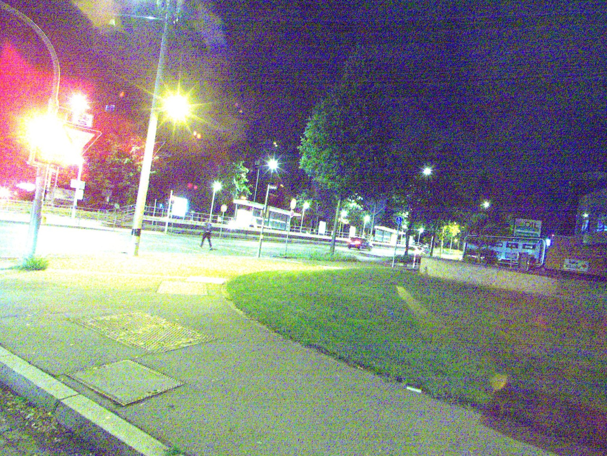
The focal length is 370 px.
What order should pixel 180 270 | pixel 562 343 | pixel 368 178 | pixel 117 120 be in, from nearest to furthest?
1. pixel 562 343
2. pixel 180 270
3. pixel 368 178
4. pixel 117 120

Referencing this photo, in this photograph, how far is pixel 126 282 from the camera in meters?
8.08

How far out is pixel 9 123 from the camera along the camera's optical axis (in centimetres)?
4927

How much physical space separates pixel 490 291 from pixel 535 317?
1.13m

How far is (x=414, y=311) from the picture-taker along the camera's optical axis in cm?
587

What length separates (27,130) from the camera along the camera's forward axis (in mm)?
44647

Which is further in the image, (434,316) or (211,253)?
(211,253)

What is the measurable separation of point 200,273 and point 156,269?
46.0 inches

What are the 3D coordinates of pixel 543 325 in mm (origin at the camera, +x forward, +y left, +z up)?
(5276, -3530, -1381)

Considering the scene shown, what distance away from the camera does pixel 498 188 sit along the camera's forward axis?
189 feet

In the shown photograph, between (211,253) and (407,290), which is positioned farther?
(211,253)

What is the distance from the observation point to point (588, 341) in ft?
15.8

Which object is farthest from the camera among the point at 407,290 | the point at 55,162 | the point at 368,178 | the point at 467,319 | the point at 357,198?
the point at 357,198

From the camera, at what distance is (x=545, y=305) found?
19.8 ft

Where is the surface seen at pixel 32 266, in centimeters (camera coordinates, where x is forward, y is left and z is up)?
(869, 601, -82)

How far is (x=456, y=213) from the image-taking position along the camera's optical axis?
4037 centimetres

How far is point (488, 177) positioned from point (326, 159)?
46180 mm

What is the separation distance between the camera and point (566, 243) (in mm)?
53910

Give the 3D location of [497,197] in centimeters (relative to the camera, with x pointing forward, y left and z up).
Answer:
(5852, -3114, 468)

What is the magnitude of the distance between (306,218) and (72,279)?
67.0 metres

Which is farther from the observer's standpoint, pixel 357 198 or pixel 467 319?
pixel 357 198

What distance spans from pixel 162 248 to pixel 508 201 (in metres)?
77.6

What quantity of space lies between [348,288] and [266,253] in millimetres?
17984
